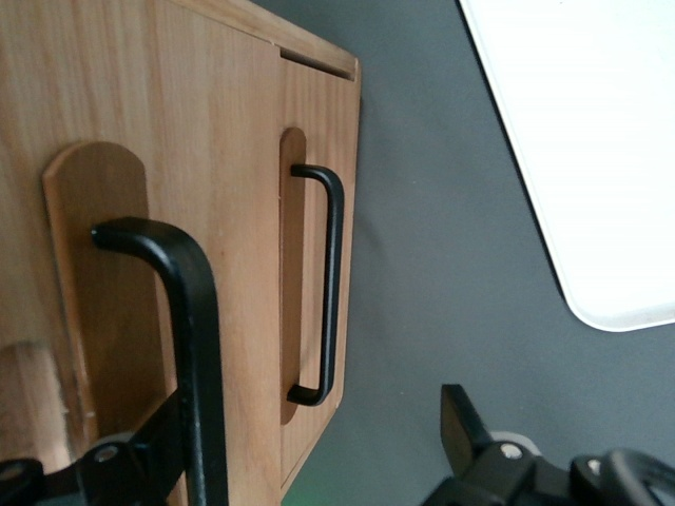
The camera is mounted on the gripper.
Q1. Depth of the spot at pixel <509, 168> from the viewer in mm? Answer in JSON.
A1. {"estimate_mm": 325}

Q2. Which is closest to the camera between the spot at pixel <398, 419> and the spot at pixel <253, 333>? Answer in JSON.
A2. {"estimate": "spot at pixel <253, 333>"}

Q3. From where this photo was taken, how far away is the spot at pixel <633, 475> in mm? Answer in JSON.
A3. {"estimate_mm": 86}

Q4. Is the spot at pixel <559, 79> farther from the camera than the spot at pixel <357, 407>, or is it the other way around? Answer in JSON.
A4. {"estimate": "spot at pixel <357, 407>"}

Q5. What's the camera depth reading for the spot at pixel <620, 324> in mm? Answer in JSON.
A5. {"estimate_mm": 323}

